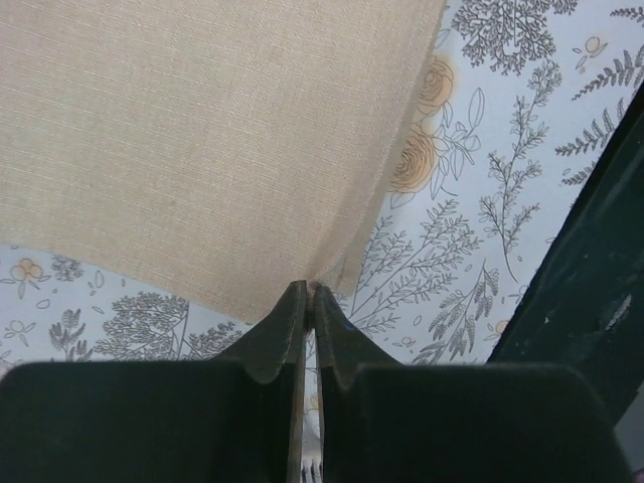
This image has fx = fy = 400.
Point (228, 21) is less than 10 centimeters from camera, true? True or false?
False
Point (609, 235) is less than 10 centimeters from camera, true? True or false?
False
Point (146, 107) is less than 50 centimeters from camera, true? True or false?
True
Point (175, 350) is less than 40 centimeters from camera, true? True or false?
True
